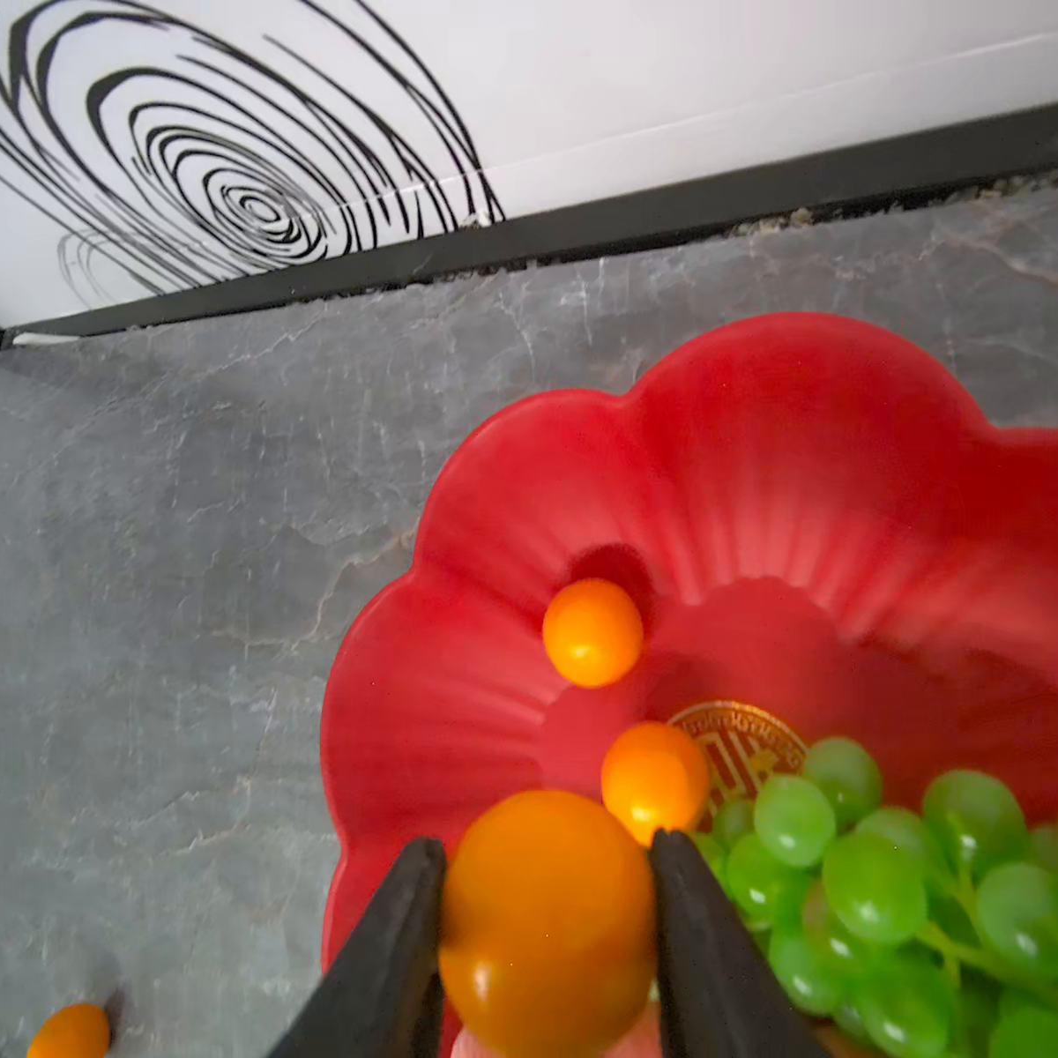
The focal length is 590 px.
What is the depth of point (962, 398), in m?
0.131
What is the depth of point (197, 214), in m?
0.354
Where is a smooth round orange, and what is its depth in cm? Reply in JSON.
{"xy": [594, 629], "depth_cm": 18.5}
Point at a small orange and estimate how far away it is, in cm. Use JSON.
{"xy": [653, 762], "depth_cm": 16.9}
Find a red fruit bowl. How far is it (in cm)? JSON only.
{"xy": [1035, 607], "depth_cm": 14.0}
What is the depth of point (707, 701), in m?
0.190
